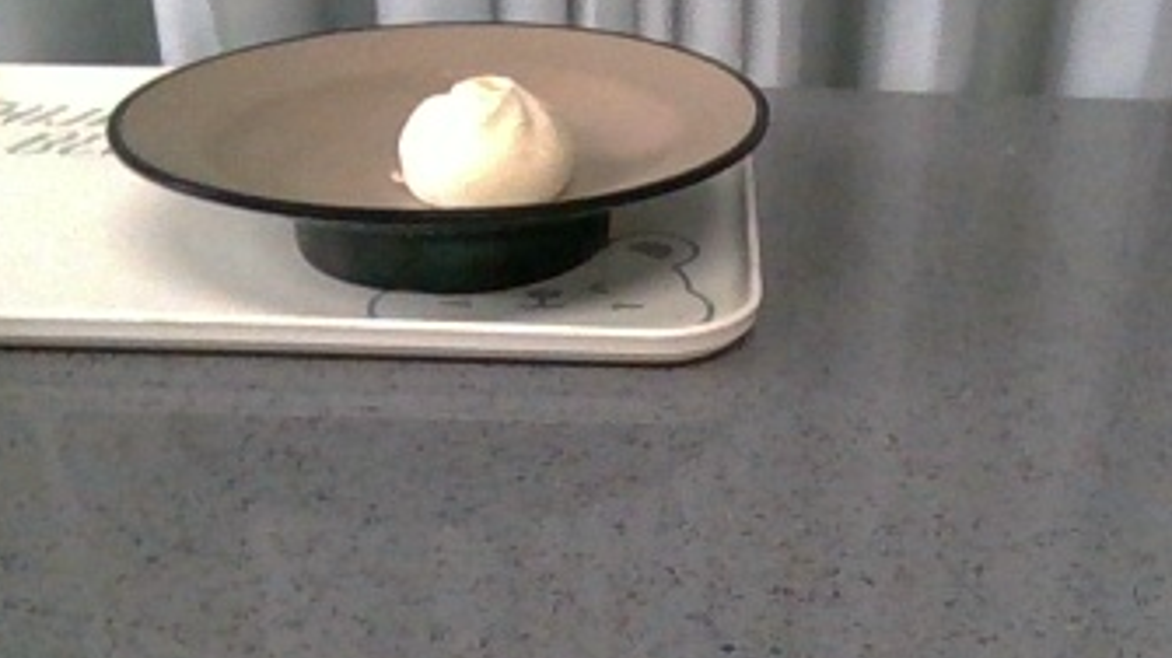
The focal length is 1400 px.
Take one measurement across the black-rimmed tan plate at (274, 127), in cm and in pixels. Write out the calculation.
True size: about 19.4 cm
Edge pixels: (124, 159), (739, 159)
Size in the image = 739 - 124 = 615 px
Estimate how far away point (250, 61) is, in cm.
54.3
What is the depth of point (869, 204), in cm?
56.0
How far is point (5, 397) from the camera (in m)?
0.41
